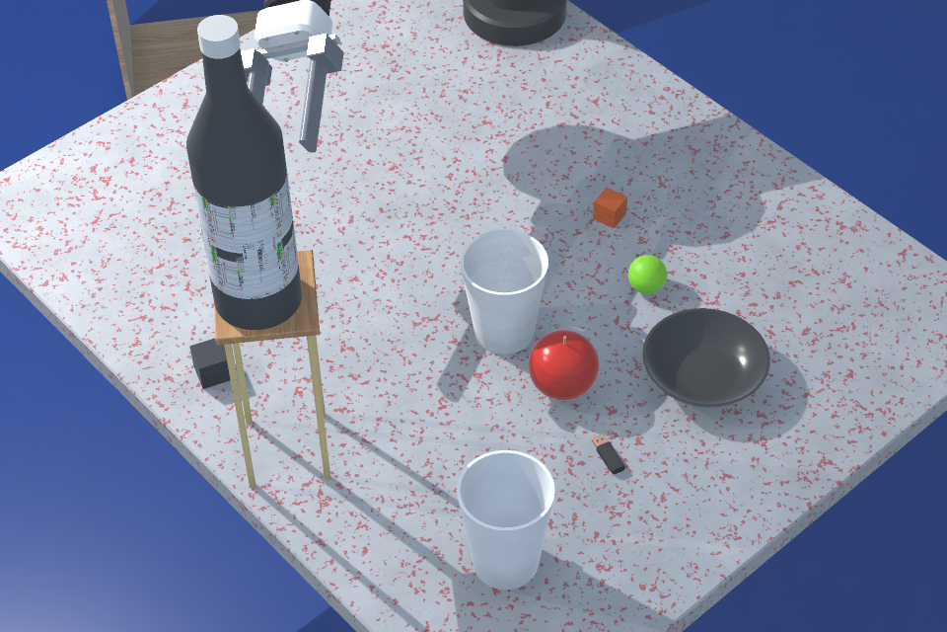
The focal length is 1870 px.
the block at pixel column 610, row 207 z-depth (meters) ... 1.95
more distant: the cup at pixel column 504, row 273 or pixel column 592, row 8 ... pixel column 592, row 8
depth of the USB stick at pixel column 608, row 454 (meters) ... 1.77
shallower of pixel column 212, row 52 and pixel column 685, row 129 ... pixel column 212, row 52
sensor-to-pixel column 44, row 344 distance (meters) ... 2.71
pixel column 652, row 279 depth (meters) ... 1.88
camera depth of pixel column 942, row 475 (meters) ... 2.54
